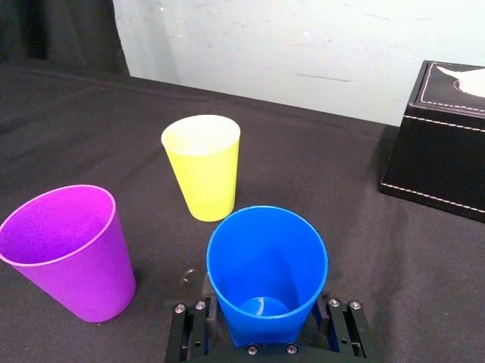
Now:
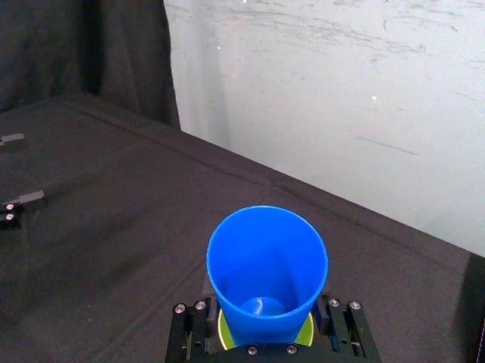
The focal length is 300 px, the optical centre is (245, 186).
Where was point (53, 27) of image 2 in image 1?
out of view
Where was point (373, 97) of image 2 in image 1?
[306, 33]
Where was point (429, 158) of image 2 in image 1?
[359, 82]
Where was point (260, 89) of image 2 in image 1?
[205, 45]
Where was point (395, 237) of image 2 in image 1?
[325, 121]
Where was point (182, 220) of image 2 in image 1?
[135, 131]
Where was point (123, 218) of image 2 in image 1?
[79, 136]
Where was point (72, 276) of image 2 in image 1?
[32, 176]
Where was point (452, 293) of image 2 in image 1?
[370, 148]
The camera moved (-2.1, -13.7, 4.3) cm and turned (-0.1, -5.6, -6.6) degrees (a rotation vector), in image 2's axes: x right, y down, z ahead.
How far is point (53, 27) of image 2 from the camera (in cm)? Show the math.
In image 1: out of view, so can't triangulate
Estimated depth ≈ 63.6 cm
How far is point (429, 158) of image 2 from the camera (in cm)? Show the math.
In image 1: (359, 82)
Lens distortion: small
Without the rotation = (359, 82) rotated by (0.1, 5.6, 6.6) degrees = (406, 93)
Shift in y = 93 − 158 = -65 px
Pixels from centre = 93 − 186 = -93 px
Depth = (focal length × move down − pixels from centre × move ahead) / shift = (300 × (-13.7) − (-93) × 4.3) / (-65) = (-4110 − (-399.9)) / (-65) = -3710.1 / (-65) = 57.1 cm
